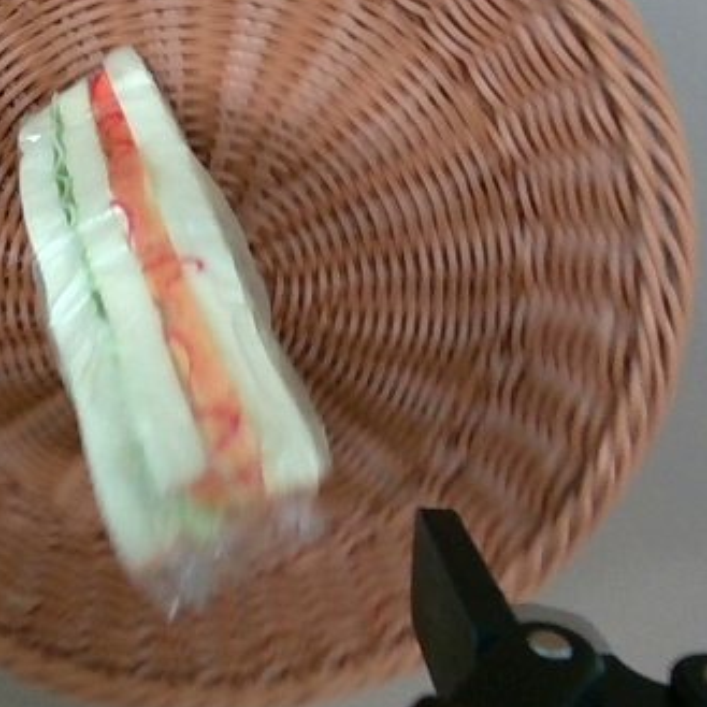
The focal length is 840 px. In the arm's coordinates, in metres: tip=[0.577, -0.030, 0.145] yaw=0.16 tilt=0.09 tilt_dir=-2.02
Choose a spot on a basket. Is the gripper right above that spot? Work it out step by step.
Basket: at (467, 50)
Where the gripper would land: (182, 478)
Error right in the image: about 0.080 m
Error up in the image: about 0.089 m
Image right, in the arm's axes = (cos(yaw), sin(yaw)) = (cos(0.16), sin(0.16)) = (0.987, 0.159)
Image up, in the arm's axes = (-sin(yaw), cos(yaw)) = (-0.159, 0.987)
Move = error right * image right + error up * image up = 0.080 * (0.987, 0.159) + 0.089 * (-0.159, 0.987) = (0.065, 0.101) m
Target = tip + move = (0.577, -0.030) + (0.065, 0.101) = (0.642, 0.071) m
Length of the move = sqrt(0.065^2 + 0.101^2) = 0.120 m
Lined up (within 0.02 m)? 0.120 >= 0.02, so no
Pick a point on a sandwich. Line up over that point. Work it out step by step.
Sandwich: at (162, 334)
Where the gripper would land: (182, 478)
Error right in the image: about -0.007 m
Error up in the image: about 0.025 m
Image right, in the arm's axes = (cos(yaw), sin(yaw)) = (cos(0.16), sin(0.16)) = (0.987, 0.159)
Image up, in the arm's axes = (-sin(yaw), cos(yaw)) = (-0.159, 0.987)
Move = error right * image right + error up * image up = -0.007 * (0.987, 0.159) + 0.025 * (-0.159, 0.987) = (-0.011, 0.024) m
Target = tip + move = (0.577, -0.030) + (-0.011, 0.024) = (0.566, -0.006) m
Length of the move = sqrt((-0.011)^2 + 0.024^2) = 0.026 m
Lined up before moving (within 0.02 m)? 0.026 >= 0.02, so no
